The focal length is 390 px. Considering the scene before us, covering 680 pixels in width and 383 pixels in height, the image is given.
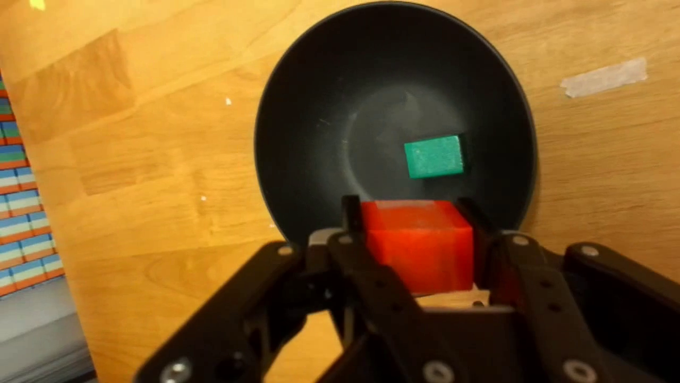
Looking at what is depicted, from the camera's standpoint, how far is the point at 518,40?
0.236 meters

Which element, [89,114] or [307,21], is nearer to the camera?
[307,21]

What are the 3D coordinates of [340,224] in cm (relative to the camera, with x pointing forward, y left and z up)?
(29.6, 0.1, -2.4)

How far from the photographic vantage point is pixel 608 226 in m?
0.236

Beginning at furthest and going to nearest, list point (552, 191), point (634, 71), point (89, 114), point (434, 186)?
point (89, 114)
point (434, 186)
point (552, 191)
point (634, 71)

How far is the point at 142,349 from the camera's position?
48.3 cm

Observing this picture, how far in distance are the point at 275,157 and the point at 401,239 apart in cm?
16.9

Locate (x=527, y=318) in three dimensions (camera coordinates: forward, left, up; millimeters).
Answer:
(85, -40, -27)

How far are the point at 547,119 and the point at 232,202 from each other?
267 millimetres

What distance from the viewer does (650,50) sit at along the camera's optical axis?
0.691 ft

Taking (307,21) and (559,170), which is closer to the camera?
(559,170)

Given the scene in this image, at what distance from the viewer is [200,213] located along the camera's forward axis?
0.388 m

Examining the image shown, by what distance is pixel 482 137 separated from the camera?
0.819ft

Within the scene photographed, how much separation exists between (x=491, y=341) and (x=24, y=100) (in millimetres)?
600

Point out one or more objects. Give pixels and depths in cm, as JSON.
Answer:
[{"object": "red-orange block", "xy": [425, 255], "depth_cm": 13.4}, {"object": "green block", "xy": [436, 157], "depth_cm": 25.5}]

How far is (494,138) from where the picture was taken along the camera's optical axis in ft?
0.783

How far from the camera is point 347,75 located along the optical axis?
0.270 m

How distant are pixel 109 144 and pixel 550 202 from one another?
43.0cm
